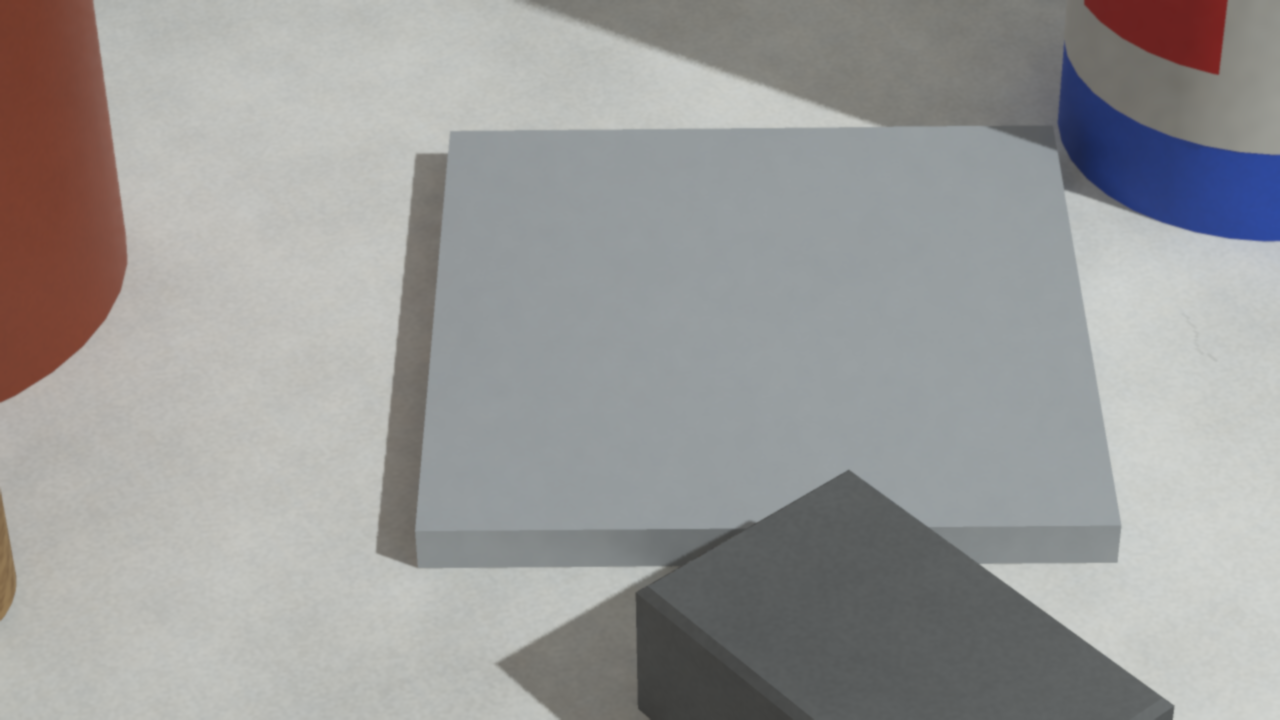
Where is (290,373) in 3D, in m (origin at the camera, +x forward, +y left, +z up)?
(0.434, 0.047, -0.002)

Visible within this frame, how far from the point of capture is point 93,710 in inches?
15.12

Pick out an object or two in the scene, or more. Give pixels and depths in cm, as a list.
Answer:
- tile (757,343): 42.8 cm

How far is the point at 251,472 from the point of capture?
418 millimetres

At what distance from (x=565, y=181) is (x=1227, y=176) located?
0.09 m

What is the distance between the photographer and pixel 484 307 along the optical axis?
0.43m

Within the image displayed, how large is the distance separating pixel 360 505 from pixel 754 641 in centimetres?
7.2

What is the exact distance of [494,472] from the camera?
408 millimetres

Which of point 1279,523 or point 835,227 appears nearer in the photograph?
point 1279,523

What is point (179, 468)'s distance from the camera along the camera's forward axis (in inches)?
16.49

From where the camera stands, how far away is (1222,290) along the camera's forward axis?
446 millimetres

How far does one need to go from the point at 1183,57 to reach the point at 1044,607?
88mm

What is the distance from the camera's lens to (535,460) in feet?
1.34

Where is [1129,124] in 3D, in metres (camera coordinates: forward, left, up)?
(0.453, -0.069, 0.033)

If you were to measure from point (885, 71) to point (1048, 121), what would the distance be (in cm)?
2.7

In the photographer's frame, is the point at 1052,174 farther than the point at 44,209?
Yes

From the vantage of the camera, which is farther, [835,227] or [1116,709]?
[835,227]

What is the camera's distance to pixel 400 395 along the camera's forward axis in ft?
1.41
